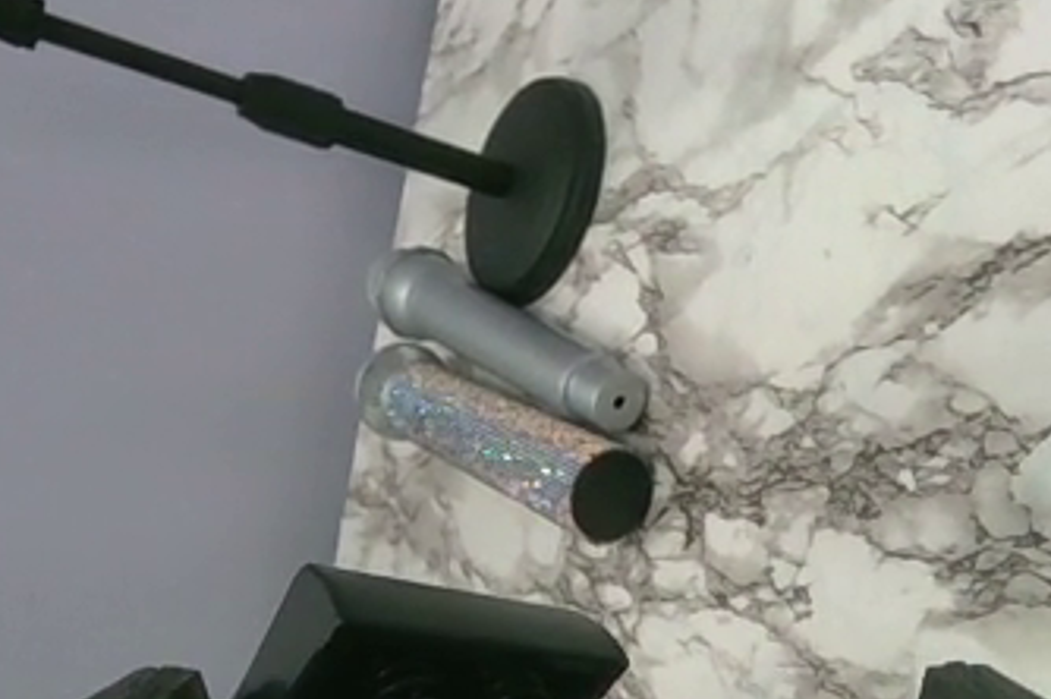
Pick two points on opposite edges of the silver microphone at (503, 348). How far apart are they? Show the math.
Real size: about 3.7 cm
Opposite edges: (488, 379), (525, 309)
Size in the image = sqrt((525 - 488)^2 + (379 - 309)^2) = 79 px
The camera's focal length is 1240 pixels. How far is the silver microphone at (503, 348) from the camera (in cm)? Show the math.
Depth = focal length * real size / size in the image = 1240 * 3.7 / 79 = 58.1 cm
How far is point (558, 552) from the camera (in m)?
0.549
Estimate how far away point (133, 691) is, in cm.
13.1
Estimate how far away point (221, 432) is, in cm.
76.4
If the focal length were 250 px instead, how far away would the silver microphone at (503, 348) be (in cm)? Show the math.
Depth = focal length * real size / size in the image = 250 * 3.7 / 79 = 11.7 cm
